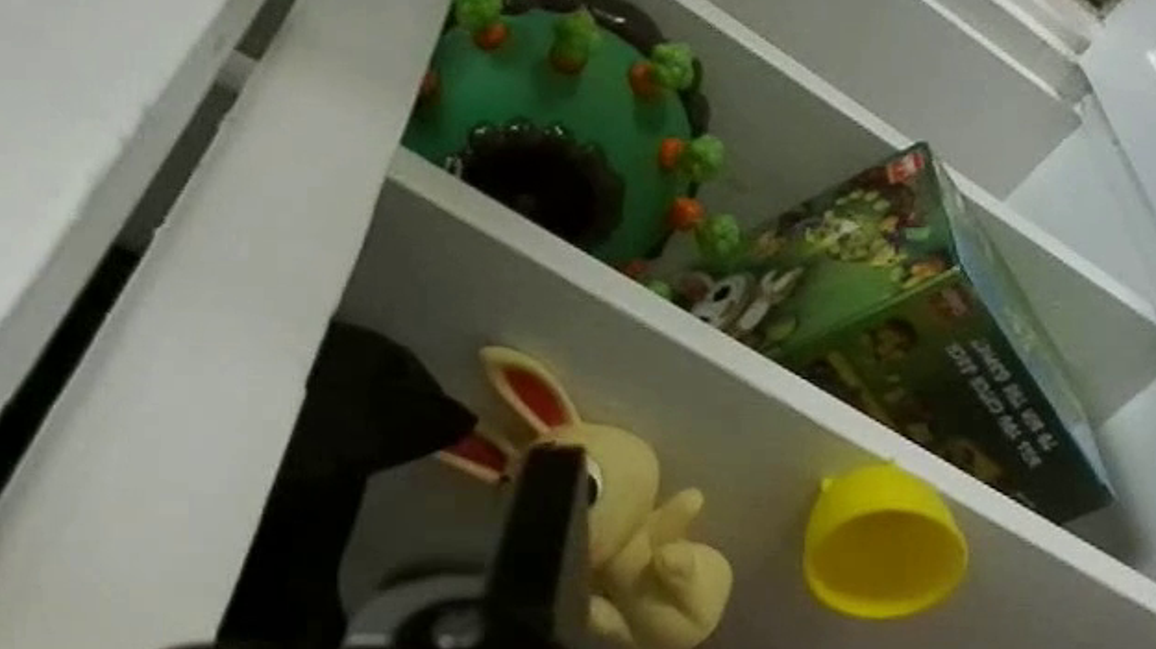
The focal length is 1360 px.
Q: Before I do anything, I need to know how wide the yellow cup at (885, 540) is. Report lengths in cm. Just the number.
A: 6.0
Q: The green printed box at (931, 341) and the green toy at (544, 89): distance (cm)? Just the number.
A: 23.0
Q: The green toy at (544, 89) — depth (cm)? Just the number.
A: 67.2
